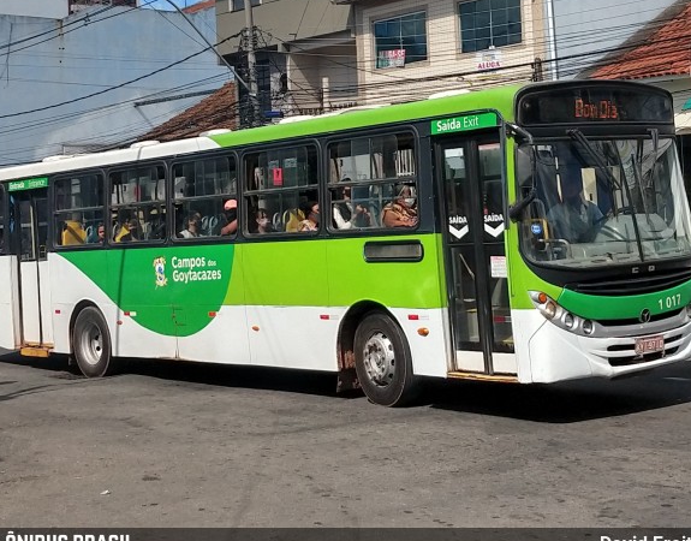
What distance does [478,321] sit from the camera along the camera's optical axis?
978 centimetres

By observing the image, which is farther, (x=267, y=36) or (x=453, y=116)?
(x=267, y=36)

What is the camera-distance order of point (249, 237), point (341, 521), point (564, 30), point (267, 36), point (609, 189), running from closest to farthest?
1. point (341, 521)
2. point (609, 189)
3. point (249, 237)
4. point (564, 30)
5. point (267, 36)

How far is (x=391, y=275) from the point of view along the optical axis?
10.5 m

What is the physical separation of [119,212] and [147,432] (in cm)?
506

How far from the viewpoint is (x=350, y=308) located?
1094 cm

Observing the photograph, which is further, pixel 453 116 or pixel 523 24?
pixel 523 24

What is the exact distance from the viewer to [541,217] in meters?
9.22

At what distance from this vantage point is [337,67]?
3621 cm

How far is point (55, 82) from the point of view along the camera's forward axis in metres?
46.6

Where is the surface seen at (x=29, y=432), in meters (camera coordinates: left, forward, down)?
(3.06, 9.96, 1.56)

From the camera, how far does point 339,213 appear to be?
1104 cm

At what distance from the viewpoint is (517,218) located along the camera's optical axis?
30.3ft

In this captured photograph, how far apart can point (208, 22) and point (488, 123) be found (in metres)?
40.3

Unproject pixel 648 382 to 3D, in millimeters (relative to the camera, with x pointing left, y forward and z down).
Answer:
(-3402, 11615, 1262)

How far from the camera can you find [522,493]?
698cm

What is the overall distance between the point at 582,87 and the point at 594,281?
1.87 metres

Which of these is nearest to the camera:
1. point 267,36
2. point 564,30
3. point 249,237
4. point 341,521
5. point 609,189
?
point 341,521

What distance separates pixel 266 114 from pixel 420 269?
72.8 feet

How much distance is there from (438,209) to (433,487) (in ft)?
11.6

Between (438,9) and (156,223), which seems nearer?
(156,223)

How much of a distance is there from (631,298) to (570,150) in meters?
1.46

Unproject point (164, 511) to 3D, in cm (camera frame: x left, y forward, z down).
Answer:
(121, 686, 160)
